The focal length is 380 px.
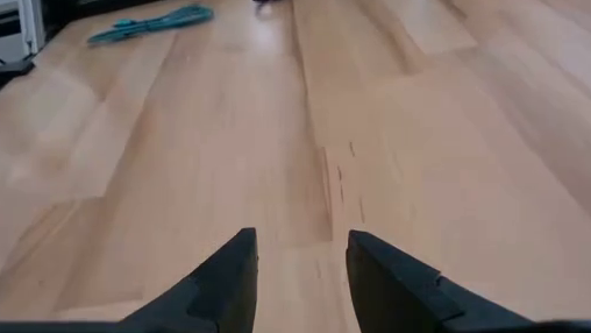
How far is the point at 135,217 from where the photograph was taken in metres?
0.22

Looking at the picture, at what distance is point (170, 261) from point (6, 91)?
0.35m

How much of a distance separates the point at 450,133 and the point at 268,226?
4.80 inches

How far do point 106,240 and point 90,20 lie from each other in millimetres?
454

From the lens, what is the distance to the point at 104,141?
0.28 m

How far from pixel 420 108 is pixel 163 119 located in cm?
19.0

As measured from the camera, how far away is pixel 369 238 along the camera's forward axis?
0.10 meters

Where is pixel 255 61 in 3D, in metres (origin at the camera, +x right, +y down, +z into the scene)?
(-0.037, -0.095, 0.344)

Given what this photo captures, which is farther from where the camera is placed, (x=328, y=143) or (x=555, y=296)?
(x=328, y=143)

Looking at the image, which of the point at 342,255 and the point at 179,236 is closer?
the point at 342,255

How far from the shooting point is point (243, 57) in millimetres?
352

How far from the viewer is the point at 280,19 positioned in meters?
0.41

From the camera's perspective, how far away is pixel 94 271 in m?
0.19

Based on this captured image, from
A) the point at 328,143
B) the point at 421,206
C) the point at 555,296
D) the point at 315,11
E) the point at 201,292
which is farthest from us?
the point at 315,11

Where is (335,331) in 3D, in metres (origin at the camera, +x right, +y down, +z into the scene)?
(0.016, 0.066, 0.151)

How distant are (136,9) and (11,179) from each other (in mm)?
347

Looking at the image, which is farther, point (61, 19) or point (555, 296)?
point (61, 19)

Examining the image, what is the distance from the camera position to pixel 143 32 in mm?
452

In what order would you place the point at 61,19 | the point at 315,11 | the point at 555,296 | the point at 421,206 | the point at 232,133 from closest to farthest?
the point at 555,296, the point at 421,206, the point at 232,133, the point at 315,11, the point at 61,19

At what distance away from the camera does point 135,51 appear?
410 mm

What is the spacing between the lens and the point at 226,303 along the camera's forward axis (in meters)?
0.06

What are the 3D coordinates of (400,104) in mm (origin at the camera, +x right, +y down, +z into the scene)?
(70, -42, 260)

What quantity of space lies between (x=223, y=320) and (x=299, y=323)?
0.343 feet
